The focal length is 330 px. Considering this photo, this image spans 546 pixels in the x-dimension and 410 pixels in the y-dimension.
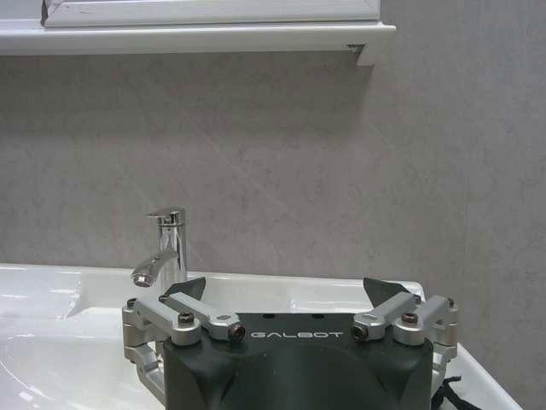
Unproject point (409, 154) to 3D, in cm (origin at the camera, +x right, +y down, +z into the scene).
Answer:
(23.8, -9.0, 55.1)

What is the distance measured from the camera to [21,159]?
2.020ft

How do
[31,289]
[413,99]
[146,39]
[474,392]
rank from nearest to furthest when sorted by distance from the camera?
1. [474,392]
2. [146,39]
3. [413,99]
4. [31,289]

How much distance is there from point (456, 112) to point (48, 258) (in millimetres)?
777

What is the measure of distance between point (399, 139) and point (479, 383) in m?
0.36

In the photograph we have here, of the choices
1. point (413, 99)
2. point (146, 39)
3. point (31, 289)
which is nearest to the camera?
point (146, 39)

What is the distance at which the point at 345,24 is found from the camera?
0.44m

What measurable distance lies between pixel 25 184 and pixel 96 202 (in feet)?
0.48

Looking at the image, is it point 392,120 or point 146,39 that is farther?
point 392,120

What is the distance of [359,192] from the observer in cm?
56.3

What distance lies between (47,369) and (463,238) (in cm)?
68.8

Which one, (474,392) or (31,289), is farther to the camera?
(31,289)

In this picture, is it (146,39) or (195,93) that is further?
(195,93)

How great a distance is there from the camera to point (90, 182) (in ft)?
1.99

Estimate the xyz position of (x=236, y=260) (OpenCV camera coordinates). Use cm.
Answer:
(-5.5, 9.5, 59.2)

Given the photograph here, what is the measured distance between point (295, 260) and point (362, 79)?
0.33 metres

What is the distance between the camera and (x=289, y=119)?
563mm

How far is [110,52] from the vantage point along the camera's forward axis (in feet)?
1.81

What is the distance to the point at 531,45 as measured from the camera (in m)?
0.52

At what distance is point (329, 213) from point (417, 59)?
29.1 cm

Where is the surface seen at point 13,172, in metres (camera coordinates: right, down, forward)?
(-0.479, -0.068, 0.619)

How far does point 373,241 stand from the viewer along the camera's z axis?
56.8cm

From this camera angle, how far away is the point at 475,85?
532 millimetres
